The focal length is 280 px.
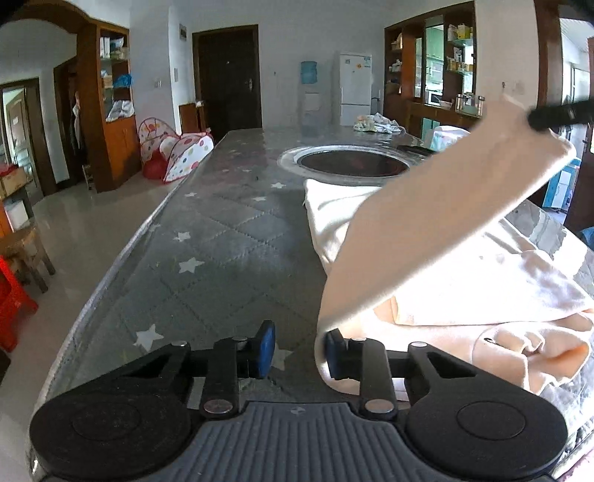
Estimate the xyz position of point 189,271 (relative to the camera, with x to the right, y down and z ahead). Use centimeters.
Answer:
(-10.1, 1.0, 24.1)

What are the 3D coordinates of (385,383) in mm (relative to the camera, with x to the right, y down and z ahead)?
(24, 34, 68)

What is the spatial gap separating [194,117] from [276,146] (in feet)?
11.404

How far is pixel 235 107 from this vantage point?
12.597ft

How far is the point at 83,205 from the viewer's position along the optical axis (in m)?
2.356

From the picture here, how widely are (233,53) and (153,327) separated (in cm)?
462.5

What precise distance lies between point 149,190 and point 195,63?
99.02 inches

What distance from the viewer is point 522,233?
0.973 feet

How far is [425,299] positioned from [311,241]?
132 mm

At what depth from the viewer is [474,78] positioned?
5.944 ft

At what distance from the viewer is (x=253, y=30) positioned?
3.113 m

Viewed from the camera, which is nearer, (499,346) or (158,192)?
(499,346)

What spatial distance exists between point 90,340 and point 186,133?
361.4cm

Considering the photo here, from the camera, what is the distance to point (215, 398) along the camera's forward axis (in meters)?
0.061

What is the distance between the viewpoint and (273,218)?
1.062 ft

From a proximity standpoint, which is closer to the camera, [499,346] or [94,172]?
[499,346]

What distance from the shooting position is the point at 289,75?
358.4 cm

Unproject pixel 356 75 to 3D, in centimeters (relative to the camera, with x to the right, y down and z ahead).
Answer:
(83.0, -265.9, 326.3)

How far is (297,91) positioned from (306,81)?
0.718 ft

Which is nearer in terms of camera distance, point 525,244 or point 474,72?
point 525,244

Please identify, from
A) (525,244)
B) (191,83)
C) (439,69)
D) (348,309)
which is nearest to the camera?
(348,309)

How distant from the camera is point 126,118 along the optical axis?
264.6cm

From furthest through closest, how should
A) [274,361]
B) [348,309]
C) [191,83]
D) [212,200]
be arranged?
[191,83]
[212,200]
[274,361]
[348,309]
